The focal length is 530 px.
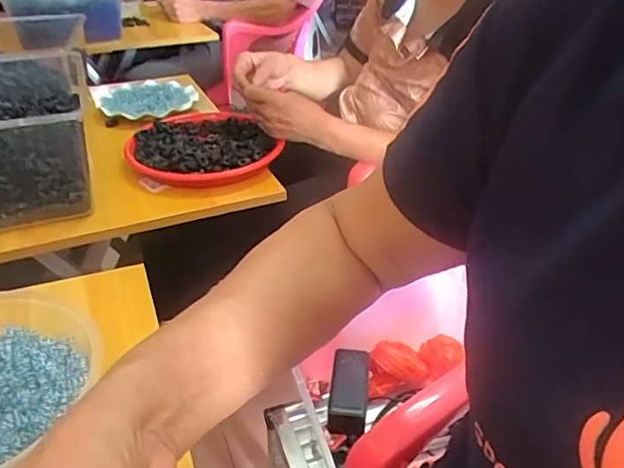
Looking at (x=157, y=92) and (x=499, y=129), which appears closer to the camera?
(x=499, y=129)

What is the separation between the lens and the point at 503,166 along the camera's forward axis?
0.245m

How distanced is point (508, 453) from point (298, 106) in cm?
62.7

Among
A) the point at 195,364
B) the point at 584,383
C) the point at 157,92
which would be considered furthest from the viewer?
the point at 157,92

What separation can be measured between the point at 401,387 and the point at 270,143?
1.380 ft

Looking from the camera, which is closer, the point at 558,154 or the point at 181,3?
the point at 558,154

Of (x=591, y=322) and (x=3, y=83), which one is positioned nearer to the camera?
(x=591, y=322)

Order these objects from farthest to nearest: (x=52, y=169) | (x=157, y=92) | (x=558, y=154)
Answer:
(x=157, y=92), (x=52, y=169), (x=558, y=154)

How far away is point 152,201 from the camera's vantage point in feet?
2.465

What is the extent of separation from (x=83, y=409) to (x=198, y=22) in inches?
63.78

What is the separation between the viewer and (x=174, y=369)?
0.270 metres

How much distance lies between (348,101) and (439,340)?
0.447 metres

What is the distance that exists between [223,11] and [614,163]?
1.680 meters

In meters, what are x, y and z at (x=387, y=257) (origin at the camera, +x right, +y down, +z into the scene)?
(0.051, 0.016, 0.359)

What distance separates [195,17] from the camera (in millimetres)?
1690

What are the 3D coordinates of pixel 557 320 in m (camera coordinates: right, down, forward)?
(0.095, 0.034, 0.206)

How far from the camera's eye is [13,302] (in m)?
0.447

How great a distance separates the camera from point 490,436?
9.51 inches

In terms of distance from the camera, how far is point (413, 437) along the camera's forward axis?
44.0 cm

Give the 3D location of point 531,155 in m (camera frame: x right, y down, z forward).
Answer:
(0.096, -0.034, 0.232)

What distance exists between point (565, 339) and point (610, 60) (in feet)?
0.357

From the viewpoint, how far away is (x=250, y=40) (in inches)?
64.57

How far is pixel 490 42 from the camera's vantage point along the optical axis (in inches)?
10.29
